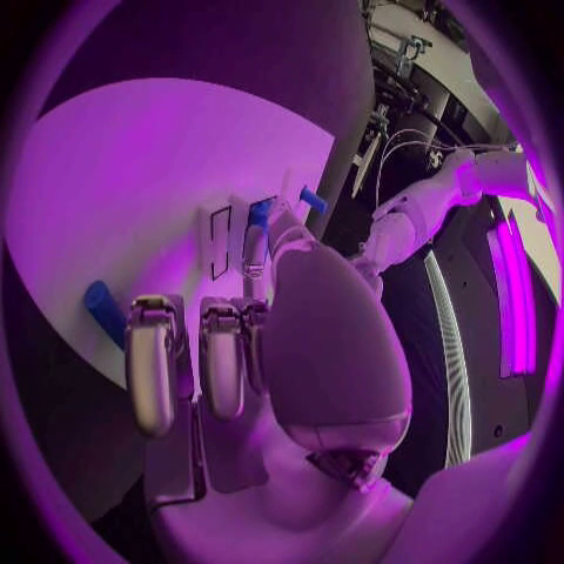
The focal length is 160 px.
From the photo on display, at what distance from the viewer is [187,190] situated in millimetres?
86

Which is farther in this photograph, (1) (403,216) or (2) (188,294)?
(1) (403,216)

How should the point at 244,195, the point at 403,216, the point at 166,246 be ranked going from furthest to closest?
the point at 403,216
the point at 244,195
the point at 166,246

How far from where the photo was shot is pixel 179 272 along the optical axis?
0.110 meters

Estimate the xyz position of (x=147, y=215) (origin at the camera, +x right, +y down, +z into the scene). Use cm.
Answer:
(-7.5, -3.0, 6.9)

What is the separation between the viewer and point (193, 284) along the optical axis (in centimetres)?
13.1

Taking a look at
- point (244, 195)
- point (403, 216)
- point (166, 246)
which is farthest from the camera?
point (403, 216)

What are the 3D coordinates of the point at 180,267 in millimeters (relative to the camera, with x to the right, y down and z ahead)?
(-77, -9, 109)

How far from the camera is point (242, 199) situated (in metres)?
0.122

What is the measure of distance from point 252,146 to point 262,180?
3.6 cm

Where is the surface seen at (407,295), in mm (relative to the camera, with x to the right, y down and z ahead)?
(1418, 126, 1399)

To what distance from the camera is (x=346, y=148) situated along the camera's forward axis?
1.179ft

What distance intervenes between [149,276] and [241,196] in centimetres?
8.8

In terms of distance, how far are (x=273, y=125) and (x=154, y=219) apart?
116mm

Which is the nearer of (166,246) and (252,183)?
(166,246)

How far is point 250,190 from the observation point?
138mm

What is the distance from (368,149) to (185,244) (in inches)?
64.05

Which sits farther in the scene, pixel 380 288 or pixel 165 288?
pixel 380 288

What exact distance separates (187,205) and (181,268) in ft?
0.135

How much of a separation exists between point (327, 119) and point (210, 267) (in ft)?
0.805

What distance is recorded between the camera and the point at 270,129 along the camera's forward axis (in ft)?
0.387

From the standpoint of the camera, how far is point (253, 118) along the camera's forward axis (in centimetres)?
9.6

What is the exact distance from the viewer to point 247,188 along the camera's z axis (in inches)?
5.27
